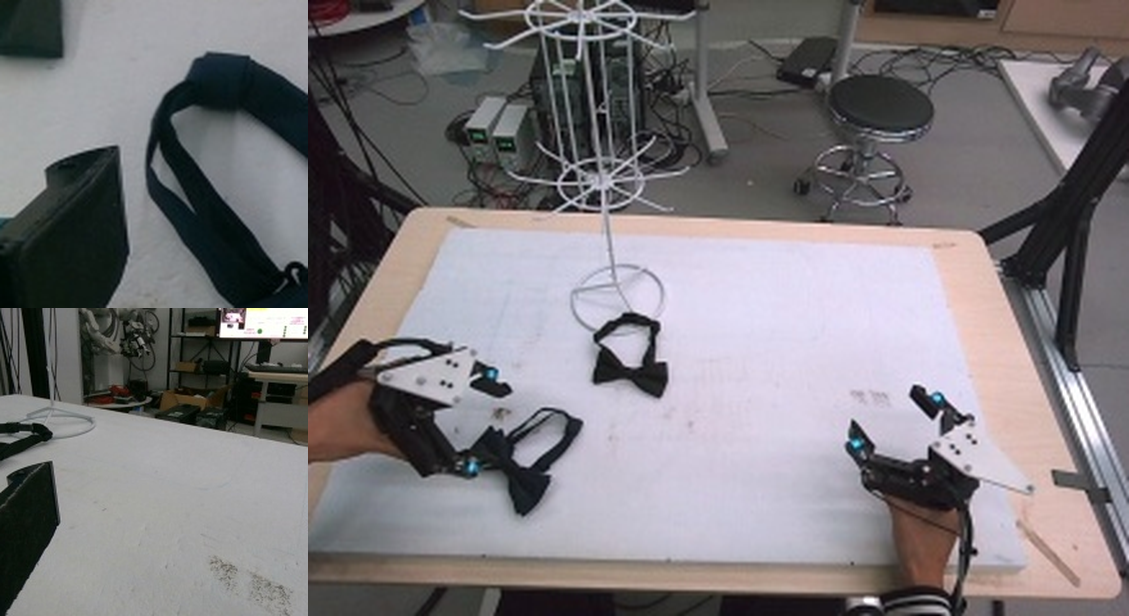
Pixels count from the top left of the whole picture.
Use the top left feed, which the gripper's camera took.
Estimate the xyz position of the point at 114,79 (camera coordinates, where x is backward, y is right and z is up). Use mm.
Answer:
(-208, -14, 29)

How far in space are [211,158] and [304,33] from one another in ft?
0.204

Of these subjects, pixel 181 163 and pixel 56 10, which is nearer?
pixel 181 163

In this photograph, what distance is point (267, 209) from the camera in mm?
172

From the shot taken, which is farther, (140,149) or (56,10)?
(56,10)

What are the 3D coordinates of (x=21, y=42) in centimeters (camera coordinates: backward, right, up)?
(-21.6, -5.0, 4.4)

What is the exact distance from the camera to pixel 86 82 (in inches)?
8.32

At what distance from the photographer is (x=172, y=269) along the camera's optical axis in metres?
0.176

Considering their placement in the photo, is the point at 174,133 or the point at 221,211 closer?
the point at 221,211

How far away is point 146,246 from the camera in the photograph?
0.594ft

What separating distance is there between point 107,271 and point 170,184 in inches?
3.50

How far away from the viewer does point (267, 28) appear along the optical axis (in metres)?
0.196

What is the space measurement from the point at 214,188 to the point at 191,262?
28 mm

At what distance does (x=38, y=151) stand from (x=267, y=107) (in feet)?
0.294

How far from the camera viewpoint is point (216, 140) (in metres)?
0.186

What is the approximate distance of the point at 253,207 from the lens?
174mm

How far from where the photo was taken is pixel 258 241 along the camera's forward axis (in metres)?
0.162
